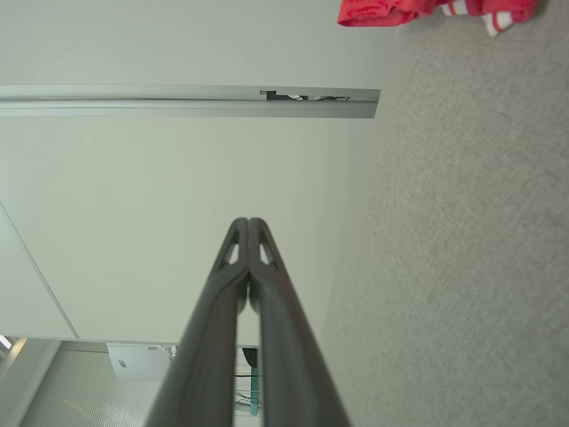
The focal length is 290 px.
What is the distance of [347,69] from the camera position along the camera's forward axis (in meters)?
0.616

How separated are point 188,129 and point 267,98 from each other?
0.199 m

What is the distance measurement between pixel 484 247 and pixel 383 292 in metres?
0.145

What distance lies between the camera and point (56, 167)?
693mm

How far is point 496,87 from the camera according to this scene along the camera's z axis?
175mm

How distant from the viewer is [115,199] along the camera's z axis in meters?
0.764

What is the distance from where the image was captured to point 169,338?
1.183 meters

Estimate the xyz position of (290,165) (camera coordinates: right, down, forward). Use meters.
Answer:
(0.015, -0.123, 0.738)

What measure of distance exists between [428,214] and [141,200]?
740 mm

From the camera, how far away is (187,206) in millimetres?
795

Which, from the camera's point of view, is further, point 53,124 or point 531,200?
point 53,124

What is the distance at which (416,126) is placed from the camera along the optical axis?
262 millimetres

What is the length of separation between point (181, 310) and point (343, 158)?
0.815m

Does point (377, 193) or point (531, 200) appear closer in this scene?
point (531, 200)

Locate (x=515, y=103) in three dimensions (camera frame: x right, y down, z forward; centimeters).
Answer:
(12.3, -5.9, 16.2)

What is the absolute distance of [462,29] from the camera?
204 mm

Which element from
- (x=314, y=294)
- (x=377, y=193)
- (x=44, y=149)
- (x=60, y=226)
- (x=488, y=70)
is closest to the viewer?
(x=488, y=70)

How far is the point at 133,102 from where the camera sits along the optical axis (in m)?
0.621

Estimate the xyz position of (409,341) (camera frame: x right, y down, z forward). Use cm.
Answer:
(10.7, 10.9, 25.9)

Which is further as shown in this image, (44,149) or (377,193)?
(44,149)

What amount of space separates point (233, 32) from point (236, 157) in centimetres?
27.0

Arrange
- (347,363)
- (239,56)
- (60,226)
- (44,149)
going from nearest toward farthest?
(347,363)
(239,56)
(44,149)
(60,226)

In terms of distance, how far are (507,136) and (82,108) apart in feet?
2.496
